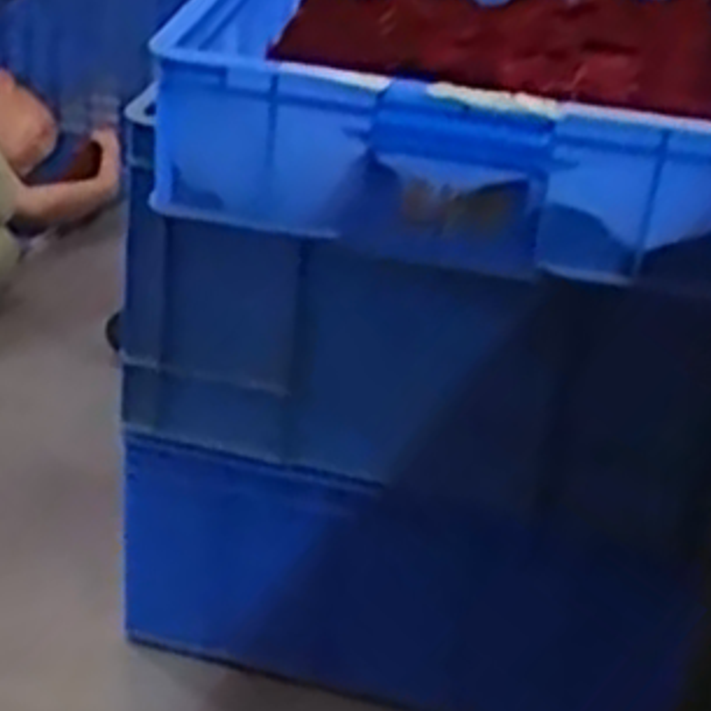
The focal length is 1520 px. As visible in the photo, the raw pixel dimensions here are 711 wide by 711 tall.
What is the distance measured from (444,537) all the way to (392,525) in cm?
4.7

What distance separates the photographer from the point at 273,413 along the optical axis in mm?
1306

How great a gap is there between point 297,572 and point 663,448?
374 millimetres

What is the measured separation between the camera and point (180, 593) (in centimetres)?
140.3

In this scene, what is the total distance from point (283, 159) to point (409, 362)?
0.966 feet

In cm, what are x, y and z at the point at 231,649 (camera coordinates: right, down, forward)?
(-11.5, 27.6, 140.5)

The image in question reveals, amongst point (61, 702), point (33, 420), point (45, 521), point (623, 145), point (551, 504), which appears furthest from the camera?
point (33, 420)

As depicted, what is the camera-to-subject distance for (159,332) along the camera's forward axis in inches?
51.16

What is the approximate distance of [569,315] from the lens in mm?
1120

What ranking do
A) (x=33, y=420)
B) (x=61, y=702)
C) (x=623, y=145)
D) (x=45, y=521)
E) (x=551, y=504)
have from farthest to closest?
(x=33, y=420) → (x=45, y=521) → (x=61, y=702) → (x=551, y=504) → (x=623, y=145)

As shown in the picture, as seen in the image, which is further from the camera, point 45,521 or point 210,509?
point 45,521

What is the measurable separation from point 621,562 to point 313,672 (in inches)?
12.64

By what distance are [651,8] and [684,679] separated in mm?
612

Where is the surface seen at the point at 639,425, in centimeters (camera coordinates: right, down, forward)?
(21.1, 5.3, 115.3)

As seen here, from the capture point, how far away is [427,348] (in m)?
1.23

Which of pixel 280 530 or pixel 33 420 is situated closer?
pixel 280 530

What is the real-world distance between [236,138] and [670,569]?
1.626 feet

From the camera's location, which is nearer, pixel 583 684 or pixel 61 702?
pixel 583 684

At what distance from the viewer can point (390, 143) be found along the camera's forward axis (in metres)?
0.99

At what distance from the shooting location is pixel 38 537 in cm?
160.6

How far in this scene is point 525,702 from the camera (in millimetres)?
1326

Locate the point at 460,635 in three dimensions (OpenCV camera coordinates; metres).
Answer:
(0.092, 0.246, 1.330)

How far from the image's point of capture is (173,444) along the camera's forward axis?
1.32 meters
